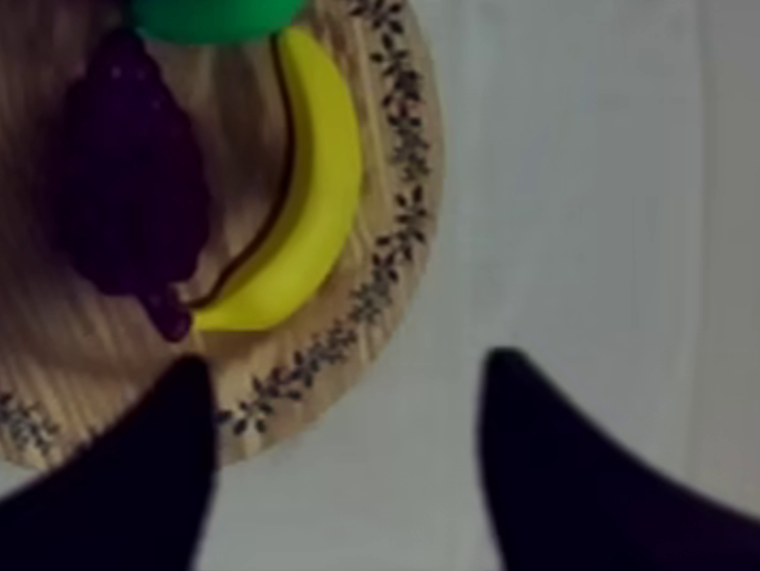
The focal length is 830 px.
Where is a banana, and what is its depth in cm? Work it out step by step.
Pixel: (277, 279)
Edges: (253, 330), (335, 67)
Apparent span = √((335 - 253)² + (330 - 67)²) = 275 px
Real span ≈ 12.1 cm
Distance from the camera = focal length × real span / apparent span = 830 × 12.1 / 275 = 36.5 cm
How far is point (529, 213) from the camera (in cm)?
45.2
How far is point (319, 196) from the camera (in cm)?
35.5
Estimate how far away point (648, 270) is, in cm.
49.3
